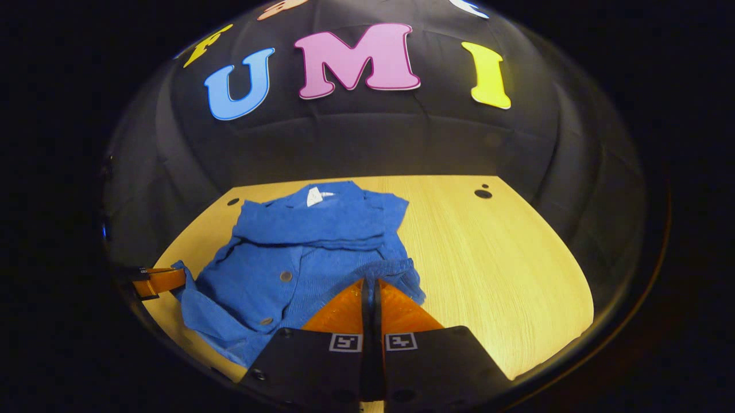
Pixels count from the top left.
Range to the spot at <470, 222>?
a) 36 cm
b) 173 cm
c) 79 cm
a)
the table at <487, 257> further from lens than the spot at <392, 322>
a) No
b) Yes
b)
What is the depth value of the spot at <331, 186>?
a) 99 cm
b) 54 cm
b)
